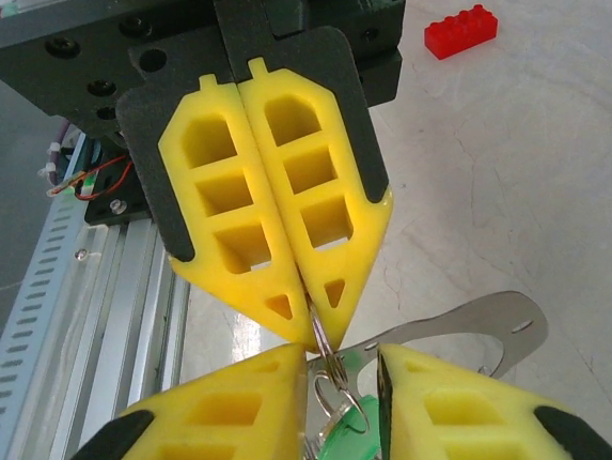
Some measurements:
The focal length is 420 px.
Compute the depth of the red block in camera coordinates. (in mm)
402 millimeters
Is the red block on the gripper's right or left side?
right
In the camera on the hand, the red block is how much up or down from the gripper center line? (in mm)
48 millimeters up
